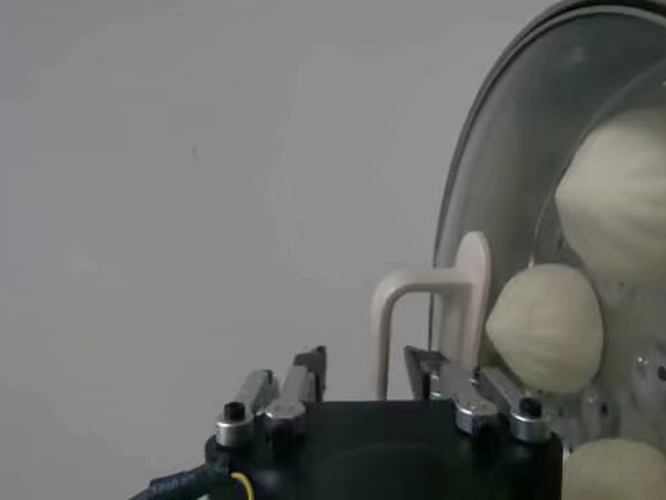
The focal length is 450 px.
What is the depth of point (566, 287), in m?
0.250
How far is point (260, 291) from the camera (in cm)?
52.6
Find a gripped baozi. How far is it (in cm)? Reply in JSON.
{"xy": [650, 180], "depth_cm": 17.1}
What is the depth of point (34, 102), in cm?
52.0
